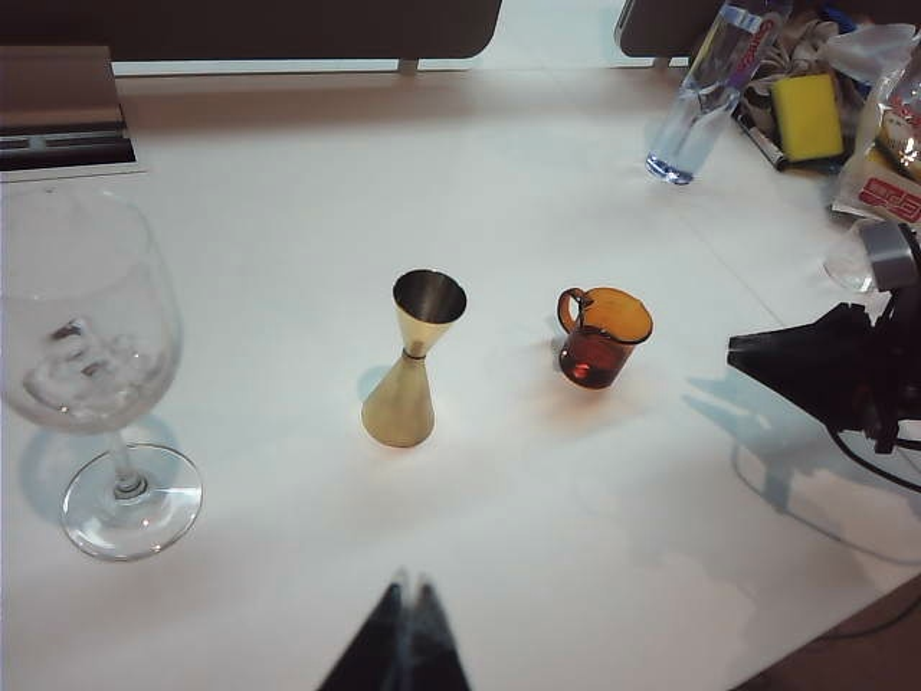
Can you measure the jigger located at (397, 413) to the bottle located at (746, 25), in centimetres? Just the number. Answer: 51.1
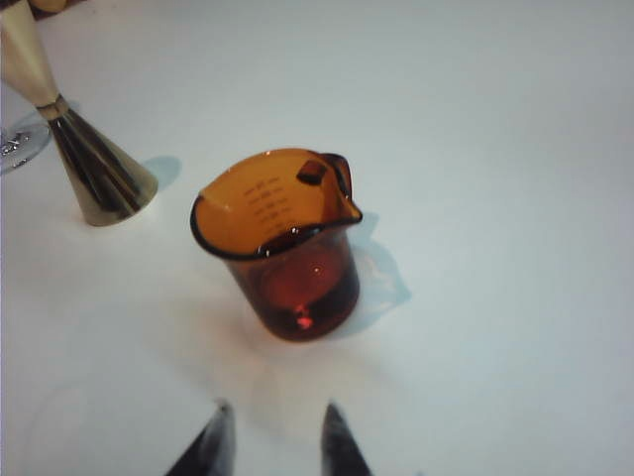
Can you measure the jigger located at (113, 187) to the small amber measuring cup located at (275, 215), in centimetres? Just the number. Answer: 13.4
